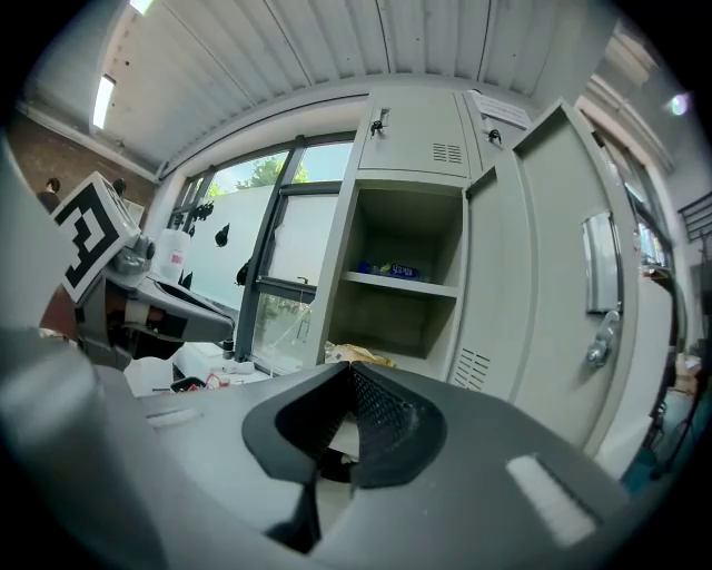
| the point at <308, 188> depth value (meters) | 1.225 |
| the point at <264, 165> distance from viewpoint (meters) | 1.513 |
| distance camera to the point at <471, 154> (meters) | 0.291 |
